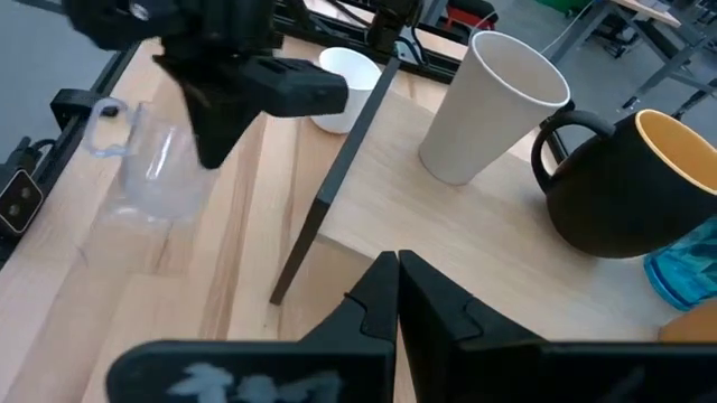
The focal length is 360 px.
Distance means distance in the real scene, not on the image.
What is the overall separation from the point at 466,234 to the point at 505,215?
52mm

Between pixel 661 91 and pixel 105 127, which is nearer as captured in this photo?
pixel 105 127

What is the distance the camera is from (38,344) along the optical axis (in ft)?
0.91

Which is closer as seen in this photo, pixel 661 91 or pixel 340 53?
pixel 340 53

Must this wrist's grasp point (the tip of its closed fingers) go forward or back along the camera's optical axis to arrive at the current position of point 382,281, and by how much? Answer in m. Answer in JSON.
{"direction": "back", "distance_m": 0.028}

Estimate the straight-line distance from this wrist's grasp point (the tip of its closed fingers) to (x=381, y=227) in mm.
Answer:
153

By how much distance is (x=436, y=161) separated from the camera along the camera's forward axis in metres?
0.31

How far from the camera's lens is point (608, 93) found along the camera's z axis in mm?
3088

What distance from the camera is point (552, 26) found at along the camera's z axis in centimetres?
360.8

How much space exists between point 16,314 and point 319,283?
9.79 inches

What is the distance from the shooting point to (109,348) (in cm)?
28.9

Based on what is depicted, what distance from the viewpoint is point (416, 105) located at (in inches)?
14.33

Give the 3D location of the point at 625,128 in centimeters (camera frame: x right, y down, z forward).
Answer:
(19.5, -5.5, 26.4)

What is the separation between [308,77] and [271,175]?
26.7cm

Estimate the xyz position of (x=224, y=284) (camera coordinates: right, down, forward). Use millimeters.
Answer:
(-131, 79, 348)

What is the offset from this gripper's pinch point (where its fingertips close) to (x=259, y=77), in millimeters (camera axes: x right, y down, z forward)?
(-61, -81, 71)

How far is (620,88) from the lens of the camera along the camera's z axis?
324.4 centimetres

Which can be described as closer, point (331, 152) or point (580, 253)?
point (580, 253)

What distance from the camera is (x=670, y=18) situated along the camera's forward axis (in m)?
2.35

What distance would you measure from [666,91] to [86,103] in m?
4.52

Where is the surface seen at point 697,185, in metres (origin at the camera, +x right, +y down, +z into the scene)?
(0.223, -0.011, 0.238)

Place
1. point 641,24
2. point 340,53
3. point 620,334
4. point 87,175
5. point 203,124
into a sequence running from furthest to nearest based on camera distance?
point 641,24, point 340,53, point 87,175, point 620,334, point 203,124

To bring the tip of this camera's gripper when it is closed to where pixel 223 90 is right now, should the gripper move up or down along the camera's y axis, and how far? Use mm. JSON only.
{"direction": "up", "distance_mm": 86}

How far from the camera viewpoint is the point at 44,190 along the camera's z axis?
338 mm

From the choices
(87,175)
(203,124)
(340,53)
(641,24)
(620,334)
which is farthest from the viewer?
(641,24)

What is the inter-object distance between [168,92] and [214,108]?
282mm

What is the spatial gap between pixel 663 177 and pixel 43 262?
1.600 feet
